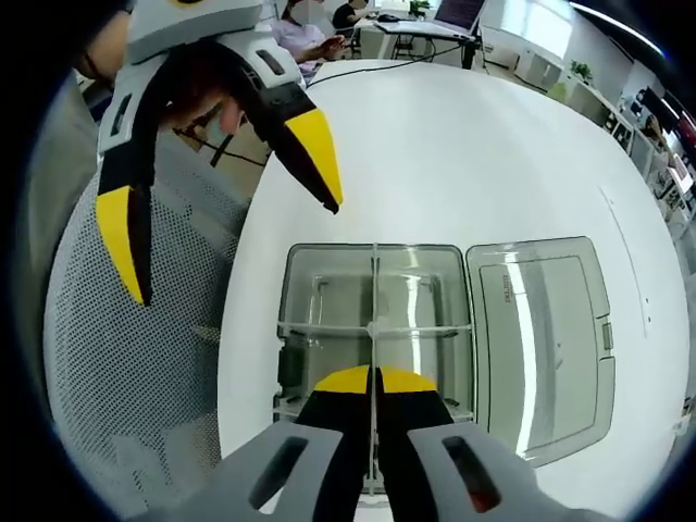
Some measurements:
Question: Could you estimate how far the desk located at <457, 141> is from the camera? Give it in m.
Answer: 0.268 m

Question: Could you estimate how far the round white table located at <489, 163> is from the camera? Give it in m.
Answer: 0.251 m

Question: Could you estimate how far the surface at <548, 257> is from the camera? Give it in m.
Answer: 0.134 m

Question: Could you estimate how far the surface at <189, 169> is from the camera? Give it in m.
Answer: 0.161 m

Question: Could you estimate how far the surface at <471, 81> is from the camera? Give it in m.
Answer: 0.399 m

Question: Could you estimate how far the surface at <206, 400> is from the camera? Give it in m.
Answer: 0.159 m

